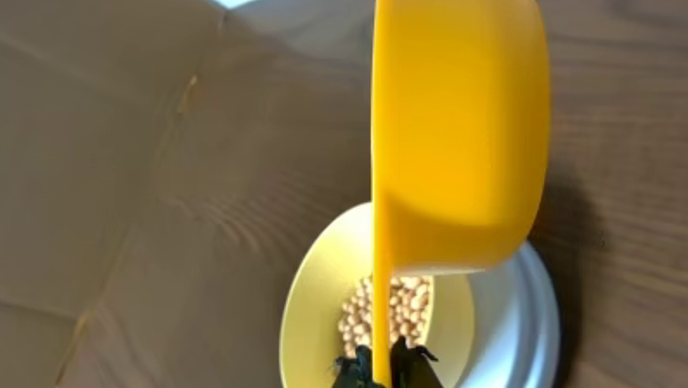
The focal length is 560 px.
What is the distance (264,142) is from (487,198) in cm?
58.9

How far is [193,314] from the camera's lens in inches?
25.37

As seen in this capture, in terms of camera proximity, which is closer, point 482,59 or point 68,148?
point 482,59

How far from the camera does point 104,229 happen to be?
97.2 cm

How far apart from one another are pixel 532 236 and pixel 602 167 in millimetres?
54

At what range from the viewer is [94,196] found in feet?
3.138

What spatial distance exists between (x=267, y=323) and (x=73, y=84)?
61.5 cm

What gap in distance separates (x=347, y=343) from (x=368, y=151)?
0.666 ft

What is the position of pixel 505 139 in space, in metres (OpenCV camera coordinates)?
(0.027, -0.009, 0.093)

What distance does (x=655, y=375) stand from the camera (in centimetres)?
23.8

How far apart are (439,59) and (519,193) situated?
26 millimetres

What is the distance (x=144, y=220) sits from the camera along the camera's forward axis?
36.62 inches

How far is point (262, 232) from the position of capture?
583mm

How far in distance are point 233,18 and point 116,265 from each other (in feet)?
1.522

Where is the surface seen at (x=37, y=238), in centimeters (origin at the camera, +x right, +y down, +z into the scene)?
(-49.4, 7.2, 92.6)

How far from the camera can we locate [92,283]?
0.977 metres

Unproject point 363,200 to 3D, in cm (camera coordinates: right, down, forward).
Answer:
(1.6, 0.5, 46.4)

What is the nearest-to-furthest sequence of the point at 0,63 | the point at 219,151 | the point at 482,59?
the point at 482,59
the point at 219,151
the point at 0,63

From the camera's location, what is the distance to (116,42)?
3.066 feet

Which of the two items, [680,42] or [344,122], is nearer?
[680,42]

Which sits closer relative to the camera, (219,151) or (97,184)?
(219,151)

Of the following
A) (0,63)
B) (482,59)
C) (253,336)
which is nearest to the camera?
(482,59)

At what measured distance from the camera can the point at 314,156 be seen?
1.828ft
